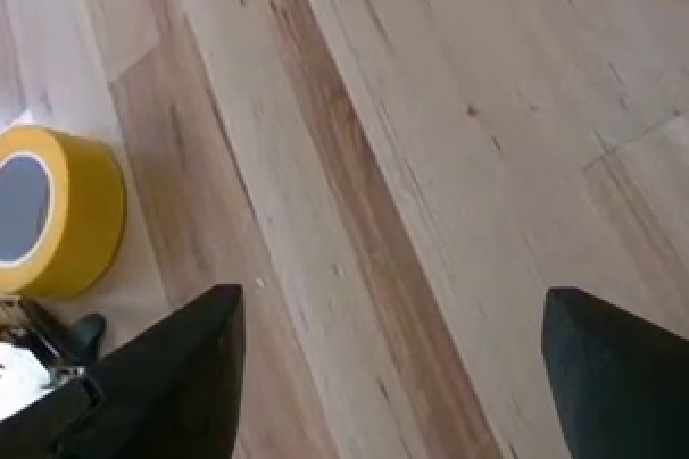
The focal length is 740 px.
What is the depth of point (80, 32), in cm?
29.5
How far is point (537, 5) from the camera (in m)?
0.19
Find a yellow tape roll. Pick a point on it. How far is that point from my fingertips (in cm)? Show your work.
Where the fingertips would meet: at (399, 336), depth ≈ 11.0 cm
Yellow tape roll: at (44, 192), depth ≈ 25.4 cm
Forward = object depth - fingertip depth = 25.4 - 11.0 = 14.4 cm
Right of the fingertips ≈ -10.9 cm
Down from the fingertips ≈ -2.5 cm
Distance = √(forward² + right² + down²) = √(14.4² + (-10.9)² + (-2.5)²) = 18.2 cm
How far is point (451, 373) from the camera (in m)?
0.19
